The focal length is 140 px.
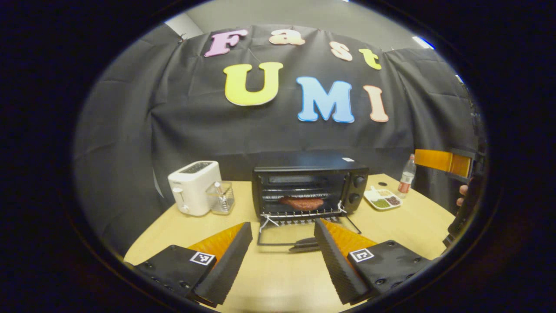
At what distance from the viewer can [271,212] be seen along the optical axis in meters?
0.43

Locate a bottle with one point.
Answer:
(406, 176)

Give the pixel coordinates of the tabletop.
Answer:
(278,283)

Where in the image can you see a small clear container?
(220, 198)

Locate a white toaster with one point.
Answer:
[193,187]

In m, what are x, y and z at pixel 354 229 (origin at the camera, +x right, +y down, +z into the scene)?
(0.241, 0.255, 0.339)

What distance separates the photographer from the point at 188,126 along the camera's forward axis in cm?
68.0

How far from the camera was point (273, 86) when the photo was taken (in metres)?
0.69

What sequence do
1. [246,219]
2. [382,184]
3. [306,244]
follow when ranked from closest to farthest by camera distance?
1. [306,244]
2. [246,219]
3. [382,184]

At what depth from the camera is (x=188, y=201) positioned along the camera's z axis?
0.40 metres

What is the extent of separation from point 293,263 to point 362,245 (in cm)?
27.3

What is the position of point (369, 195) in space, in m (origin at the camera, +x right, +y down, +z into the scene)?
(0.410, 0.188, 0.507)

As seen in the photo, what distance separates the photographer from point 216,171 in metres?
0.57

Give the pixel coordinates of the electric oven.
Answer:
[310, 184]

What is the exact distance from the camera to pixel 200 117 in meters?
0.68

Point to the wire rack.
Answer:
(299,213)

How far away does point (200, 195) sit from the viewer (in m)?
0.43

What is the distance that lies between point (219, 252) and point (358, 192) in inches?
17.45

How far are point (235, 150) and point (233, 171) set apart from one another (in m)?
0.15

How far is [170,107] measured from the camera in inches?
24.82

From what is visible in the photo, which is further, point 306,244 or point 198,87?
point 198,87

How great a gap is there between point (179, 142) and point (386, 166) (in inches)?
56.88
